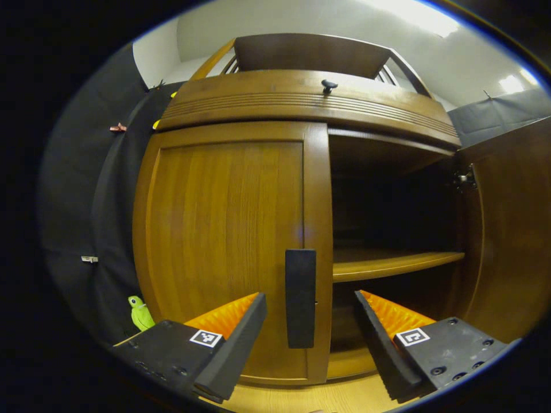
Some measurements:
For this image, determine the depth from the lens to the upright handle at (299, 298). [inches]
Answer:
6.6 in
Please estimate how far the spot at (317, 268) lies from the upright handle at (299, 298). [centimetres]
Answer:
4.4 cm
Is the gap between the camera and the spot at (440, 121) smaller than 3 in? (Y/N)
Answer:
N
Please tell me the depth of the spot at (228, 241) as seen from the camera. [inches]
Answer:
8.2 in
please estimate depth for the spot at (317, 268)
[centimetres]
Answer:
19.2 cm
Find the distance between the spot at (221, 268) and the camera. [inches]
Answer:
8.0 in
